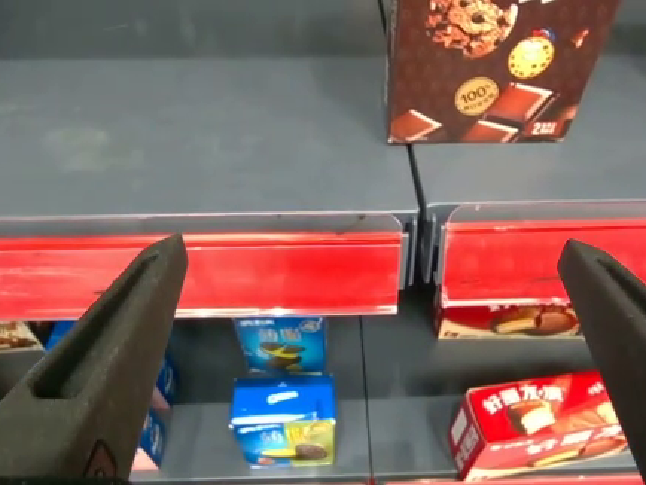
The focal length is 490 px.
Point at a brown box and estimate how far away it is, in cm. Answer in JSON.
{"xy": [494, 58], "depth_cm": 21.1}
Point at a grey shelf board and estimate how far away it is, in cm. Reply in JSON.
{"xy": [121, 112], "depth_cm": 26.4}
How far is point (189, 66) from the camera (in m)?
0.292
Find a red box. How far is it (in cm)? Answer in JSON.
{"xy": [533, 424], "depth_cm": 47.8}
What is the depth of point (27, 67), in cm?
29.3
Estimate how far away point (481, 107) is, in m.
0.229
